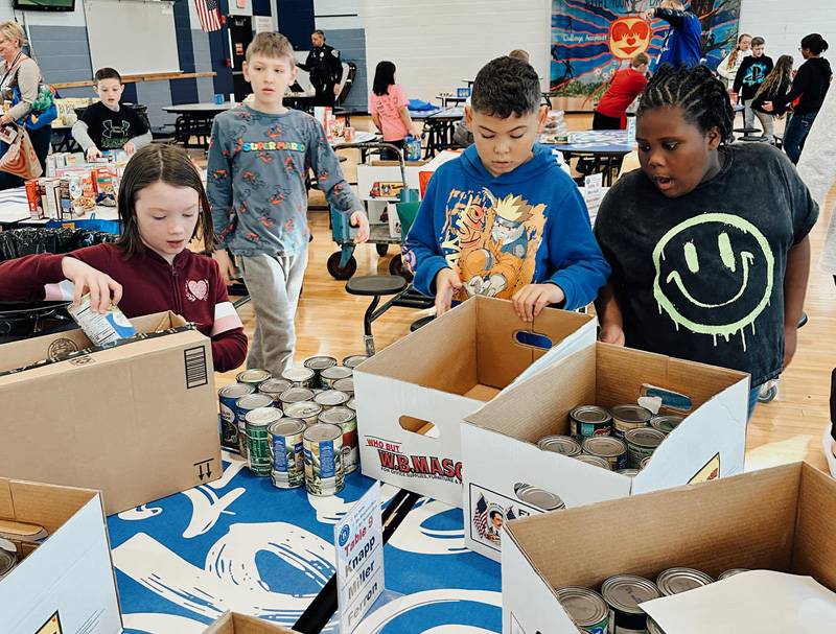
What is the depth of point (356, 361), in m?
1.608
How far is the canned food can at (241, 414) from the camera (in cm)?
143.0
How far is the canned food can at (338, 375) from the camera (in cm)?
157.2
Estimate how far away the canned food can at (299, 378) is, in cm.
156.3
